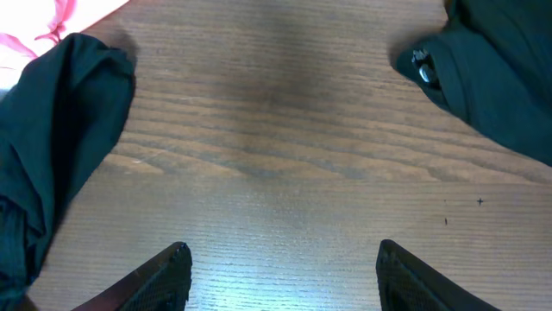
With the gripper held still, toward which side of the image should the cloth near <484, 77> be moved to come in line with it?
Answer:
left
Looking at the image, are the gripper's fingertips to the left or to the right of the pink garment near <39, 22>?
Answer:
right
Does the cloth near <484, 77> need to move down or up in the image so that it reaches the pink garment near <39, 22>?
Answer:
up
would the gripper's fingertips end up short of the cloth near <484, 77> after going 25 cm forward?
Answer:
Nope.
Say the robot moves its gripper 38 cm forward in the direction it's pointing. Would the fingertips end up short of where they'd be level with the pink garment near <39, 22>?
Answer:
Nope.
